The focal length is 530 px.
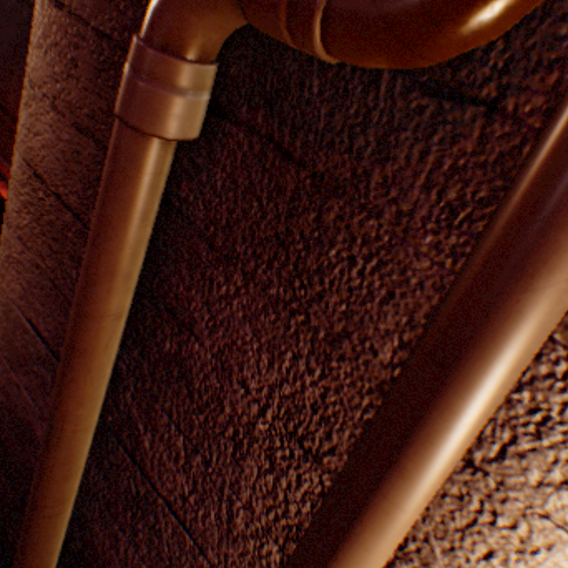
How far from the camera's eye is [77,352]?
1921 millimetres

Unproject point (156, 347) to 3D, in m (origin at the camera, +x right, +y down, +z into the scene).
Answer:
(-0.51, 0.24, 2.19)

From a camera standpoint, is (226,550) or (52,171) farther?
(52,171)

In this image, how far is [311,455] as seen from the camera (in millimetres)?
1775

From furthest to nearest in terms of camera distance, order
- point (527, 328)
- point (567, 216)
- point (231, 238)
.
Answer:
point (231, 238), point (527, 328), point (567, 216)

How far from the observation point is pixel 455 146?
1.23m

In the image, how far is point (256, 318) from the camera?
1.79 m

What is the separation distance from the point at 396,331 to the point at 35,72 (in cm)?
205

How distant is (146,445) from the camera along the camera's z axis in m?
2.38

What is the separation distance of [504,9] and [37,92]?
221cm

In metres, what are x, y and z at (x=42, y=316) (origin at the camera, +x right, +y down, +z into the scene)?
(-1.23, 0.15, 2.77)

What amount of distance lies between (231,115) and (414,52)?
0.81m

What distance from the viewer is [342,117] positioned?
1.40 meters

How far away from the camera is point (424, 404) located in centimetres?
107

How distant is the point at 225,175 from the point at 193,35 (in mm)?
508

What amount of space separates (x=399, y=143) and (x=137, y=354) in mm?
1474

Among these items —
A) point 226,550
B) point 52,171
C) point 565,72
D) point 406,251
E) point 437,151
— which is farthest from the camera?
point 52,171

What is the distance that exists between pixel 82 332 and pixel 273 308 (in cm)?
68

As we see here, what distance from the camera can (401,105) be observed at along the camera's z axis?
4.23 ft

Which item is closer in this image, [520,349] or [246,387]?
[520,349]

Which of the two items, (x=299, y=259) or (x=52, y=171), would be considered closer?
(x=299, y=259)

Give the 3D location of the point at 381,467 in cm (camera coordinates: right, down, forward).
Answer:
(20, 37, 117)

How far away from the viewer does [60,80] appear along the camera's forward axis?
2.23m
